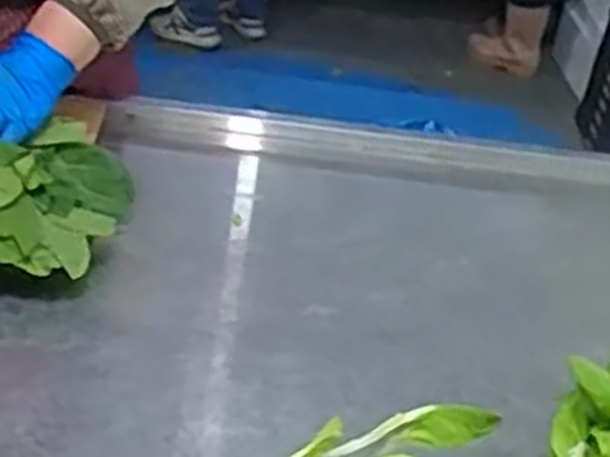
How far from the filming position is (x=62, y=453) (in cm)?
72.9

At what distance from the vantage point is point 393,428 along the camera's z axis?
0.792 meters

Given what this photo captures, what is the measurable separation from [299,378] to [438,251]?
8.82 inches

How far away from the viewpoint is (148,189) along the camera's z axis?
1.055 metres

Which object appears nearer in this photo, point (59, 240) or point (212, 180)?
point (59, 240)

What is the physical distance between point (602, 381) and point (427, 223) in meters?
0.355

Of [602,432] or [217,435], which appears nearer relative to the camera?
[602,432]

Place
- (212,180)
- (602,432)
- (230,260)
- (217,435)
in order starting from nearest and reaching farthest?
(602,432), (217,435), (230,260), (212,180)

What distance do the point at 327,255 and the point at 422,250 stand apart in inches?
3.90

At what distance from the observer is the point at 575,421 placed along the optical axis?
29.02 inches

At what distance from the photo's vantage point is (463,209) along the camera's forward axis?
1.074 meters

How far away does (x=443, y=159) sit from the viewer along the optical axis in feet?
3.742

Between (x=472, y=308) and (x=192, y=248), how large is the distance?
262mm

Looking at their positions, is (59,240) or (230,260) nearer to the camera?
(59,240)

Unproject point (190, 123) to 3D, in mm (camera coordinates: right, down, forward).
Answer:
(-127, -116, 1139)

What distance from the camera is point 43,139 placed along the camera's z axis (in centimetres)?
94.8

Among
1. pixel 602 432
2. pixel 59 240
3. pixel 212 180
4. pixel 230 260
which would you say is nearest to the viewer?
pixel 602 432

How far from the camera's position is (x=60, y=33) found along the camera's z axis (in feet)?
3.199

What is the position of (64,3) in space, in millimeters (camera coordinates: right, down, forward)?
(-225, -211, 964)

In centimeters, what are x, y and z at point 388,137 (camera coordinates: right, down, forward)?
(9.2, -10.1, 116.2)

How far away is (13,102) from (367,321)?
37.1 centimetres

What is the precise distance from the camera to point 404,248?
99.8 cm

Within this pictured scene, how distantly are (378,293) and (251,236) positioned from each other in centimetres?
13.5
